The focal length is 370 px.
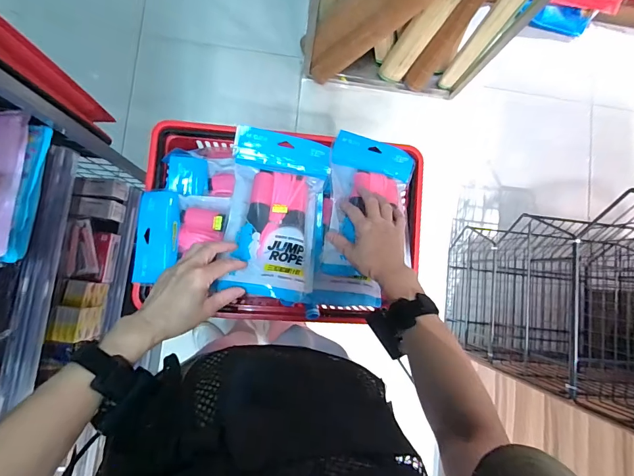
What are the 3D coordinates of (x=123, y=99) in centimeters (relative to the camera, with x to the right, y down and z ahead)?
(-71.4, -51.2, 135.5)

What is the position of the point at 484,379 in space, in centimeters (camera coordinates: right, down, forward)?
(49.8, 42.1, 108.9)

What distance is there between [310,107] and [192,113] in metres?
0.47

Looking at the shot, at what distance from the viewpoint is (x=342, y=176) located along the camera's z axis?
25.17 inches

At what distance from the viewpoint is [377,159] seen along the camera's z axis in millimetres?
651

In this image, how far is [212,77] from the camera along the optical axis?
1439mm

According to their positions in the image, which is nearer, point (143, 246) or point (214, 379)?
point (214, 379)

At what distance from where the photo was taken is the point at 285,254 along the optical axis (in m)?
0.52

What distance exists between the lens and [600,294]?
0.82m

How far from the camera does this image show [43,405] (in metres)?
0.32

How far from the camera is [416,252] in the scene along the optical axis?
26.03 inches

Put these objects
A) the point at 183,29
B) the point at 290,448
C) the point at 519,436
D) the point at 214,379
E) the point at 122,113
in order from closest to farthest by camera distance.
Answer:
the point at 290,448 → the point at 214,379 → the point at 519,436 → the point at 122,113 → the point at 183,29

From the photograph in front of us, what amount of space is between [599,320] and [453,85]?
970 mm

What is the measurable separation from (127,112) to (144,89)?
108mm

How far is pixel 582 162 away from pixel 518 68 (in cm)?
51.8

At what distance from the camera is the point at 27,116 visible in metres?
0.54

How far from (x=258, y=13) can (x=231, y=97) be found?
38.9 cm

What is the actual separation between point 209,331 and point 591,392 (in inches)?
44.36

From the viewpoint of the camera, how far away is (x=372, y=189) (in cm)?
61.0

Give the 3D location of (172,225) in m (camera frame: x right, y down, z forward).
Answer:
(-0.231, -0.020, 0.585)

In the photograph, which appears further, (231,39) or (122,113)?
(231,39)

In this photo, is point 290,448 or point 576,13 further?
point 576,13

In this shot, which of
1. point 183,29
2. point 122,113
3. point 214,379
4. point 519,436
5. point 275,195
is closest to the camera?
point 214,379
